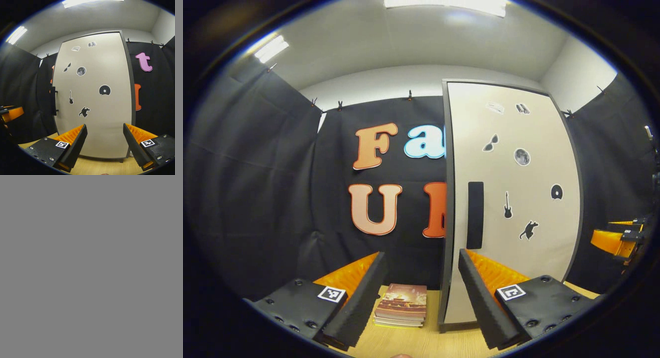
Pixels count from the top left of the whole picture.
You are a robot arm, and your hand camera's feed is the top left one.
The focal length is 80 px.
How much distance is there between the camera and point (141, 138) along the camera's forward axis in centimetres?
6.7

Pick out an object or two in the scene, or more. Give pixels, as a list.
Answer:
- wooden table [103,167]

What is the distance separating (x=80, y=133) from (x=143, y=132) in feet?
0.344

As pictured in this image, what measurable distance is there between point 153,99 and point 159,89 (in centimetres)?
15.1

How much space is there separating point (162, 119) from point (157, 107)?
20.4cm

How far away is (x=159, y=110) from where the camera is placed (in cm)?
50.4

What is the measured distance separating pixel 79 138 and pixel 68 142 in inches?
1.02

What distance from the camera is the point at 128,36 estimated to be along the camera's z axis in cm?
101.2

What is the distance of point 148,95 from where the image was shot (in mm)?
568

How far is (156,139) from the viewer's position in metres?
0.044

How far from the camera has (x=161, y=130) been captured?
44.5 cm

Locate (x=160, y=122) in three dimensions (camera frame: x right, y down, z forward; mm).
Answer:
(748, 435, 476)

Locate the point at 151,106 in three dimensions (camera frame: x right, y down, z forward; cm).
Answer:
(60.4, 21.4, 54.0)

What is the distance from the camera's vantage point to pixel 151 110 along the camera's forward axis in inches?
20.95

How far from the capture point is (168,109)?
462mm
